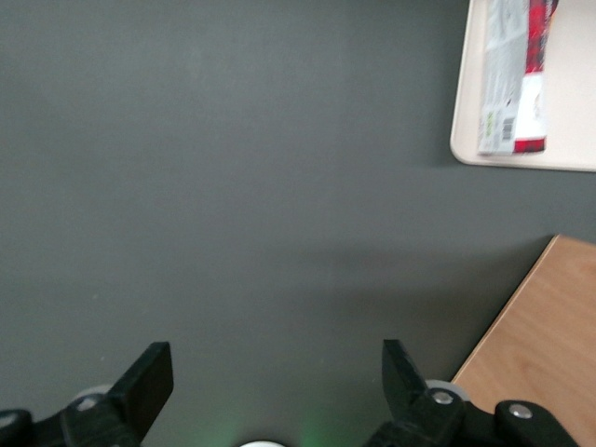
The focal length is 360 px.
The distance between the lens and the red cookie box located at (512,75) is 45cm.
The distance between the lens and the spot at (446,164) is 54cm.
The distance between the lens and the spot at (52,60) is 51cm.
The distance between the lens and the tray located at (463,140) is 53cm.
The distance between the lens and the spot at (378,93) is 52cm.
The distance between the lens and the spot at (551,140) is 53cm.
